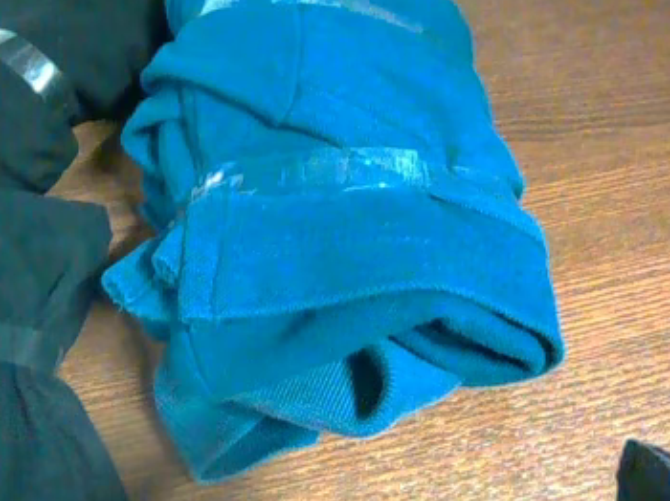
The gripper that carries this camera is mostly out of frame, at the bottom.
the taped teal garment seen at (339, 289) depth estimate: 164 mm
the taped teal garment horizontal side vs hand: right
